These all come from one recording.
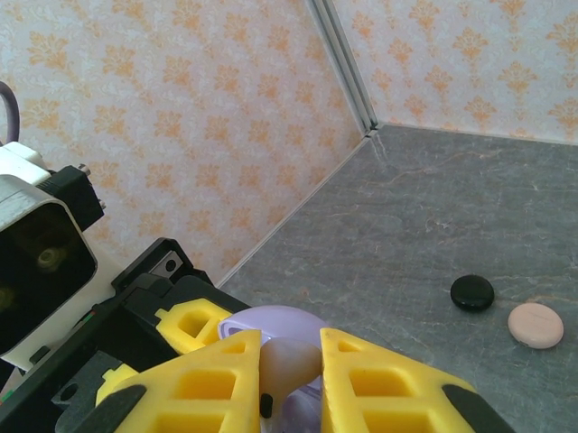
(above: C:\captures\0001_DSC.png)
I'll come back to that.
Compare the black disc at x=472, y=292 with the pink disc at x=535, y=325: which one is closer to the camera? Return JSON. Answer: {"result": "pink disc"}
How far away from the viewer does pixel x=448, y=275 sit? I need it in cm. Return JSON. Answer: {"result_cm": 48.2}
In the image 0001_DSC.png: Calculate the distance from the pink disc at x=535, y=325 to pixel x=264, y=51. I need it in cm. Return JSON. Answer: {"result_cm": 63.7}
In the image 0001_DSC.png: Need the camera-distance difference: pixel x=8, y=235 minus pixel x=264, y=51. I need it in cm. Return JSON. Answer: {"result_cm": -60.8}
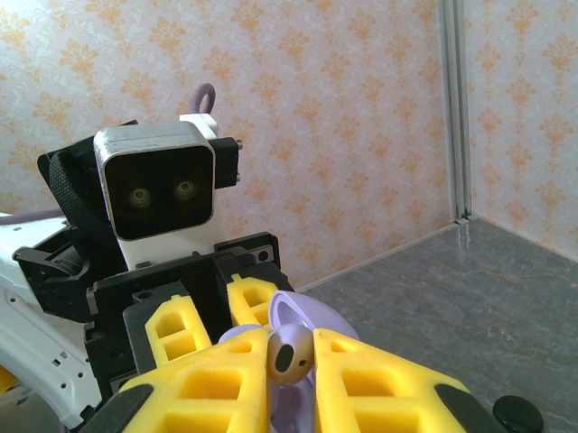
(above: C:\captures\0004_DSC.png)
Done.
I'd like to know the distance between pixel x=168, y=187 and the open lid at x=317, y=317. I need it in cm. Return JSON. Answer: {"result_cm": 7.8}
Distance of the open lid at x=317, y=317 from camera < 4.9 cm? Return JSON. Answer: {"result": false}
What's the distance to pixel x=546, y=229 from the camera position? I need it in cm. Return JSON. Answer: {"result_cm": 68.5}
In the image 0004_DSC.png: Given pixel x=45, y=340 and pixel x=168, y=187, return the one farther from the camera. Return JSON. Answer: {"result": "pixel x=45, y=340"}
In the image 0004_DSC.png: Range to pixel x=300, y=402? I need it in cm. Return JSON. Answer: {"result_cm": 9.9}
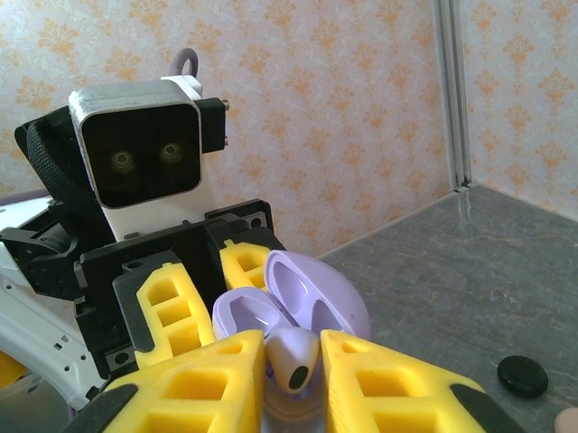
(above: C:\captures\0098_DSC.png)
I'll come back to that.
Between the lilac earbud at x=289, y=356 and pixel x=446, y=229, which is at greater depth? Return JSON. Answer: {"result": "pixel x=446, y=229"}
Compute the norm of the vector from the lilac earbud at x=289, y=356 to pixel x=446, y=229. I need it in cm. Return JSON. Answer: {"result_cm": 69.2}
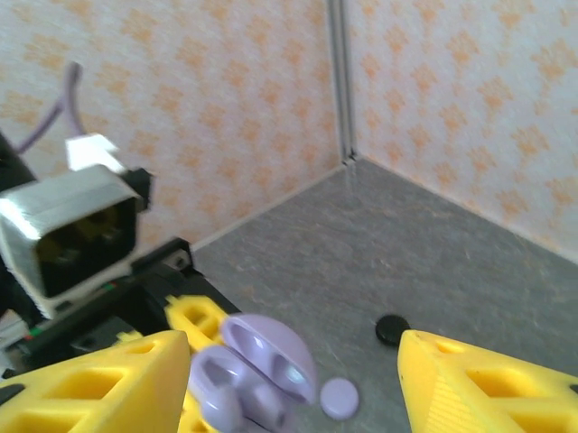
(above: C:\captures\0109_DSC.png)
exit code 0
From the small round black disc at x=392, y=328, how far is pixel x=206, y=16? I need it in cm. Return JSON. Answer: {"result_cm": 61.1}
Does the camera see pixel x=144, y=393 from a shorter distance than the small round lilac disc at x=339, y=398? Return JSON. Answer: {"result": true}
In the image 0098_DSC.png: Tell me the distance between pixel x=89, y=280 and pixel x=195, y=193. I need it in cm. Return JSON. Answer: {"result_cm": 6.0}
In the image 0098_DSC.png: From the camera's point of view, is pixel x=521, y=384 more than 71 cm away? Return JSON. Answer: {"result": false}
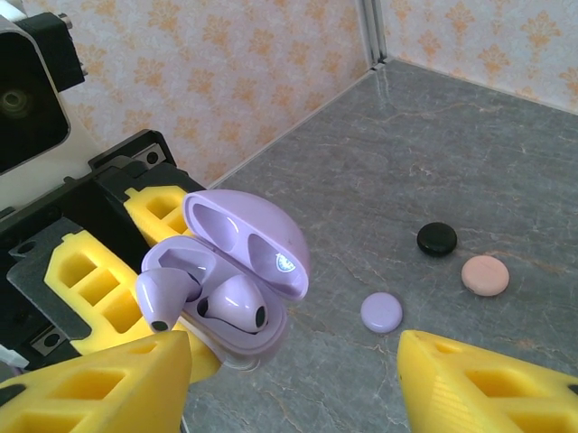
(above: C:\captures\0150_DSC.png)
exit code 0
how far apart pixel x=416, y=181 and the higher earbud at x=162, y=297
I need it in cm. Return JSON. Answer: {"result_cm": 51.6}
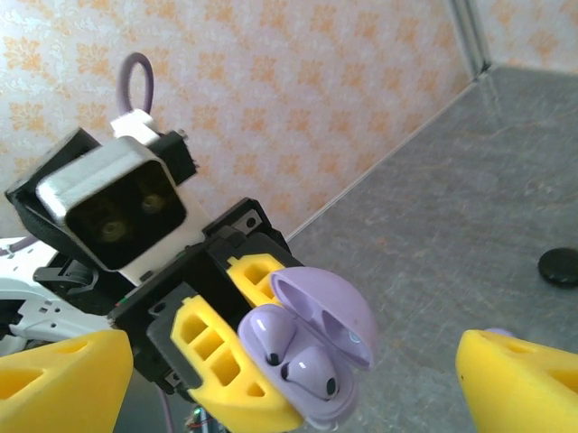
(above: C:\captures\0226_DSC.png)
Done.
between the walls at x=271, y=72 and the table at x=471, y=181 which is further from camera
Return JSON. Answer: {"result": "walls"}
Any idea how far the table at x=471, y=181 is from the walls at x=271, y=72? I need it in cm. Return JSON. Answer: {"result_cm": 40.6}
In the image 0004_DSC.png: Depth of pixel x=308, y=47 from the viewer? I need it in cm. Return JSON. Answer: {"result_cm": 66.5}
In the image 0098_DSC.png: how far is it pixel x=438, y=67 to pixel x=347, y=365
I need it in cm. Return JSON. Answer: {"result_cm": 83.5}
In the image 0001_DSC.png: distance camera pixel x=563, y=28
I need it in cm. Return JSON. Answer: {"result_cm": 47.0}
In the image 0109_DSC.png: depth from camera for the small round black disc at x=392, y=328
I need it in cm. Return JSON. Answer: {"result_cm": 50.5}
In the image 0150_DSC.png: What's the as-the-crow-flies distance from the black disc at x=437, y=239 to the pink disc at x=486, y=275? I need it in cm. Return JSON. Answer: {"result_cm": 7.3}
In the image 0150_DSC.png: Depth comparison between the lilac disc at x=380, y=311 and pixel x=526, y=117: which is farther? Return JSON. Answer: {"result": "pixel x=526, y=117"}
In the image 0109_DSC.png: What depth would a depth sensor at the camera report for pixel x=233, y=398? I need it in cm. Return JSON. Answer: {"result_cm": 12.6}
